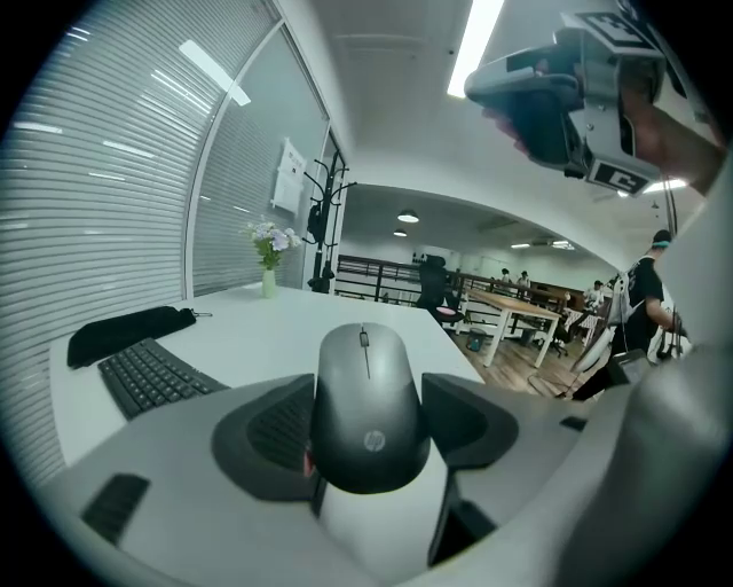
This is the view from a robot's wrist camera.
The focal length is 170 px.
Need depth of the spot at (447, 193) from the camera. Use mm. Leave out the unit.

2267

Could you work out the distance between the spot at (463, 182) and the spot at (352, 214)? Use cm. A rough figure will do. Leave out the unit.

292

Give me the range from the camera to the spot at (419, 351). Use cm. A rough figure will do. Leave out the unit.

44

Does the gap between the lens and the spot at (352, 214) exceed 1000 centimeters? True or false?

false

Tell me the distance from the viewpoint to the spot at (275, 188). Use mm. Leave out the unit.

926

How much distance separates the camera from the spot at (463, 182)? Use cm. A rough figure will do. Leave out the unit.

219

